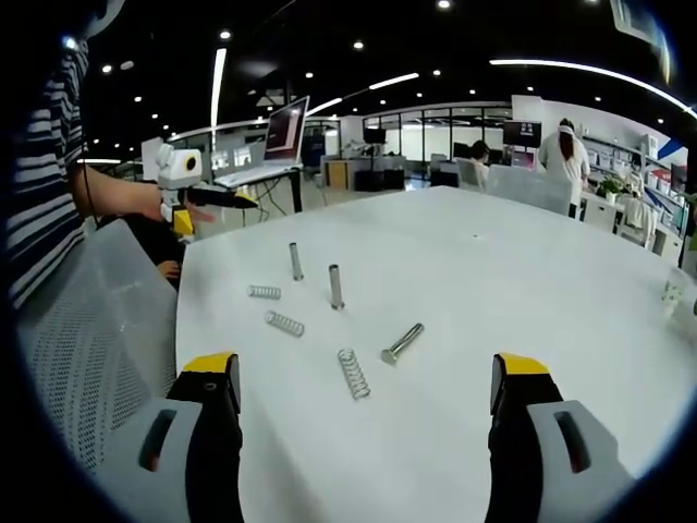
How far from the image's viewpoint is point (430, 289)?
31.1 cm

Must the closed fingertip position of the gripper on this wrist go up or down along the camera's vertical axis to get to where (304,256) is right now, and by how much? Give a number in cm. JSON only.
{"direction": "up", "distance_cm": 6.4}

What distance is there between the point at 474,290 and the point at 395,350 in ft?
0.54

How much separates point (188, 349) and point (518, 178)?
1.28 meters

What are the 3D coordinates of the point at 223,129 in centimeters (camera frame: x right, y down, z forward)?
(-318.0, -304.6, 414.9)

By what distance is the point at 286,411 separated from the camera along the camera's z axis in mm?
154

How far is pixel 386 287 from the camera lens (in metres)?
0.33

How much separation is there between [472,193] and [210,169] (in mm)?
5378

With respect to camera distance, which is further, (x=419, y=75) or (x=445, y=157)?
(x=445, y=157)

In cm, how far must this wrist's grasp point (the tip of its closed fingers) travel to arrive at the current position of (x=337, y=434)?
7.6

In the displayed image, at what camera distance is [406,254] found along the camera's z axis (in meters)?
0.42

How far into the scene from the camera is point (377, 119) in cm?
521.1

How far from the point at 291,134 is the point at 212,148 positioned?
5178mm

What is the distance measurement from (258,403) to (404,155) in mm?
5932

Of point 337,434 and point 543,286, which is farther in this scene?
point 543,286

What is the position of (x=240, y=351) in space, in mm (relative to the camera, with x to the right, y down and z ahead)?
(-130, 103, 214)

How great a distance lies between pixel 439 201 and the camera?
836 mm

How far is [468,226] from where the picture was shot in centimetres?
56.0

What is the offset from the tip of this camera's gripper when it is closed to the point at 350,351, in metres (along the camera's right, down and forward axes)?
(-0.012, 0.033, 0.094)

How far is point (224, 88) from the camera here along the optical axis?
10.449 ft

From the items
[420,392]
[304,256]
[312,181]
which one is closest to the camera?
[420,392]

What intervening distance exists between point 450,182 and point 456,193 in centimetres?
379.7

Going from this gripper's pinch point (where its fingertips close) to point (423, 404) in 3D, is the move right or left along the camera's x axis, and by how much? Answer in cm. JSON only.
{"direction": "right", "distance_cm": 4.9}

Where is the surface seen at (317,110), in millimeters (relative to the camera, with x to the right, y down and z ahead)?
(-1004, -3627, 4789)

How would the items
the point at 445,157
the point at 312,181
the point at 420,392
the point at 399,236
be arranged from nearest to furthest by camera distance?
1. the point at 420,392
2. the point at 399,236
3. the point at 445,157
4. the point at 312,181

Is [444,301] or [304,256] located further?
[304,256]

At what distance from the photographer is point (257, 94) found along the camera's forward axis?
3.75 meters
